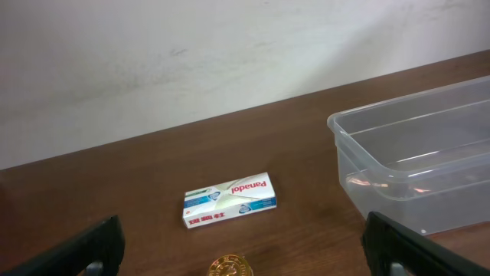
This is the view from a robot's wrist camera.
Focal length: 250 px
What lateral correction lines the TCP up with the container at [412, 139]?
Right: 224 millimetres
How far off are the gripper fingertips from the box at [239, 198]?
~235 millimetres
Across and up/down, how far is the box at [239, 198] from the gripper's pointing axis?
Left: 9 millimetres; down: 141 millimetres
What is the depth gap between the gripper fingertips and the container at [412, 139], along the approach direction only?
~227 millimetres
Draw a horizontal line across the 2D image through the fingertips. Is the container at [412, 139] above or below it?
Above
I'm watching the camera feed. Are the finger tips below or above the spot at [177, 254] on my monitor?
Above
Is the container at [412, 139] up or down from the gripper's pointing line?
Down
